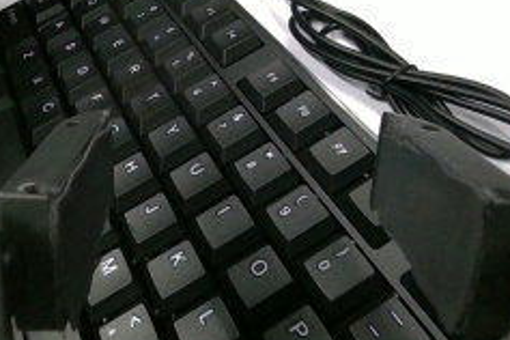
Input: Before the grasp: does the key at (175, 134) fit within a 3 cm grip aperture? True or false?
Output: true
